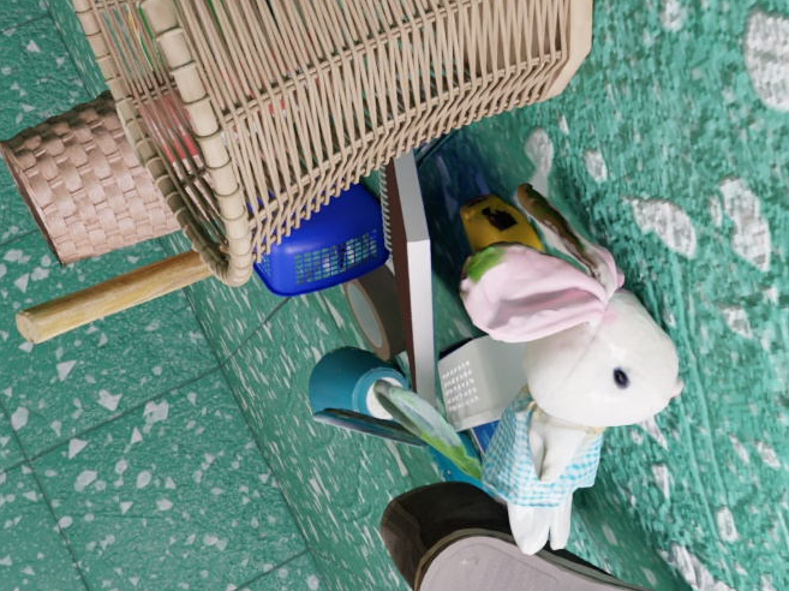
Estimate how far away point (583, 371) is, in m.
0.528
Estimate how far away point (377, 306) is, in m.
1.015
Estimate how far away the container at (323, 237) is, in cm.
94.4
